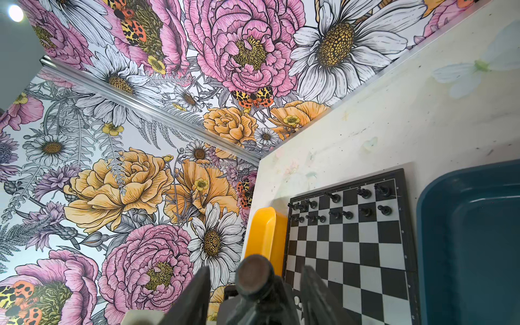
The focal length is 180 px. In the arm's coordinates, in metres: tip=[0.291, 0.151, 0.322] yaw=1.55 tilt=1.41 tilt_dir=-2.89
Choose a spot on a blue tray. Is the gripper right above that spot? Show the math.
Blue tray: pixel (468, 204)
Where the gripper would land: (252, 276)
Offset right in the picture ≈ 0.064 m
Offset up in the picture ≈ 0.114 m
Picture right, in the arm's axes = (cos(yaw), sin(yaw)) = (cos(1.55), sin(1.55)) = (0.021, 1.000)
Picture up, in the arm's axes = (-sin(yaw), cos(yaw)) = (-1.000, 0.021)
Move = offset right · picture right + offset up · picture up = 0.064 · (0.021, 1.000) + 0.114 · (-1.000, 0.021) = (-0.113, 0.066) m
Target = tip + move = (0.291, 0.151) + (-0.113, 0.066) = (0.178, 0.217) m
Distance to move = √((-0.113)² + 0.066²) = 0.131 m
Lined up (within 0.02 m)? 0.131 ≥ 0.02, so no
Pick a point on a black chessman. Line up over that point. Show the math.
Black chessman: pixel (385, 191)
Where the gripper would land: (252, 276)
Offset right in the picture ≈ -0.010 m (as if seen from straight overhead; perspective puts the point's pixel right of the landing spot)
Offset up in the picture ≈ 0.180 m
Picture right, in the arm's axes = (cos(yaw), sin(yaw)) = (cos(1.55), sin(1.55)) = (0.021, 1.000)
Picture up, in the arm's axes = (-sin(yaw), cos(yaw)) = (-1.000, 0.021)
Move = offset right · picture right + offset up · picture up = -0.010 · (0.021, 1.000) + 0.180 · (-1.000, 0.021) = (-0.180, -0.006) m
Target = tip + move = (0.291, 0.151) + (-0.180, -0.006) = (0.111, 0.145) m
Distance to move = √((-0.180)² + (-0.006)²) = 0.180 m
Lined up already (within 0.02 m)? 0.180 ≥ 0.02, so no
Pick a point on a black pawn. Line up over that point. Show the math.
Black pawn: pixel (385, 209)
Where the gripper would land: (252, 276)
Offset right in the picture ≈ -0.024 m (as if seen from straight overhead; perspective puts the point's pixel right of the landing spot)
Offset up in the picture ≈ 0.152 m
Picture right, in the arm's axes = (cos(yaw), sin(yaw)) = (cos(1.55), sin(1.55)) = (0.021, 1.000)
Picture up, in the arm's axes = (-sin(yaw), cos(yaw)) = (-1.000, 0.021)
Move = offset right · picture right + offset up · picture up = -0.024 · (0.021, 1.000) + 0.152 · (-1.000, 0.021) = (-0.153, -0.021) m
Target = tip + move = (0.291, 0.151) + (-0.153, -0.021) = (0.138, 0.130) m
Distance to move = √((-0.153)² + (-0.021)²) = 0.154 m
Lined up already (within 0.02 m)? 0.154 ≥ 0.02, so no
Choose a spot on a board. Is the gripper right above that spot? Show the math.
Board: pixel (360, 251)
Where the gripper would land: (252, 276)
Offset right in the picture ≈ -0.101 m (as if seen from straight overhead; perspective puts the point's pixel right of the landing spot)
Offset up in the picture ≈ 0.112 m
Picture right, in the arm's axes = (cos(yaw), sin(yaw)) = (cos(1.55), sin(1.55)) = (0.021, 1.000)
Picture up, in the arm's axes = (-sin(yaw), cos(yaw)) = (-1.000, 0.021)
Move = offset right · picture right + offset up · picture up = -0.101 · (0.021, 1.000) + 0.112 · (-1.000, 0.021) = (-0.114, -0.099) m
Target = tip + move = (0.291, 0.151) + (-0.114, -0.099) = (0.177, 0.052) m
Distance to move = √((-0.114)² + (-0.099)²) = 0.151 m
Lined up (within 0.02 m)? 0.151 ≥ 0.02, so no
